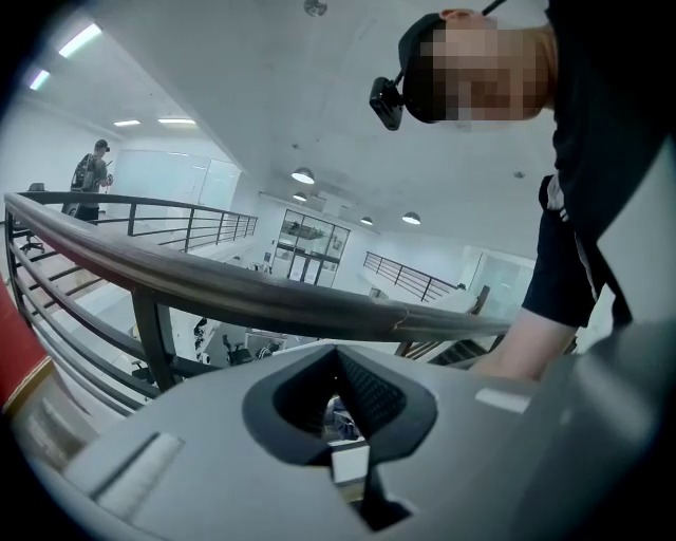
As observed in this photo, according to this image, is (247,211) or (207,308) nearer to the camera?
(207,308)

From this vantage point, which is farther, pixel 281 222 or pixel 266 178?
pixel 281 222

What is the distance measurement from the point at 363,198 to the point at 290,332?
6174 mm

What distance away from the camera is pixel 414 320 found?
27.7cm

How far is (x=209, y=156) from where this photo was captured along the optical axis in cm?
297.8

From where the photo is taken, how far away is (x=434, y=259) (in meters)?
4.71

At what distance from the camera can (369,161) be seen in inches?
134.50

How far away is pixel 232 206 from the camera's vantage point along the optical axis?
3.71 metres

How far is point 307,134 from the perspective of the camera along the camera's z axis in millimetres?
2968

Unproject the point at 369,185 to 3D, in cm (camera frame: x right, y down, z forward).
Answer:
(98.7, -273.1, 456.8)

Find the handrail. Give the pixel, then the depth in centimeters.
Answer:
[210,280], 16.6 centimeters

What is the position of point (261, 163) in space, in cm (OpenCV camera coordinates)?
(-220.7, -320.2, 387.2)

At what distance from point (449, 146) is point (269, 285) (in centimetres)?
352.9

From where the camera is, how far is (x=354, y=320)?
9.07 inches

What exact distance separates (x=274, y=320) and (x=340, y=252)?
8.07m

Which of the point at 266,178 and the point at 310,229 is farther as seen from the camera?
the point at 310,229

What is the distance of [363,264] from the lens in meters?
8.24

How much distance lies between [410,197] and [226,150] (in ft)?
15.36
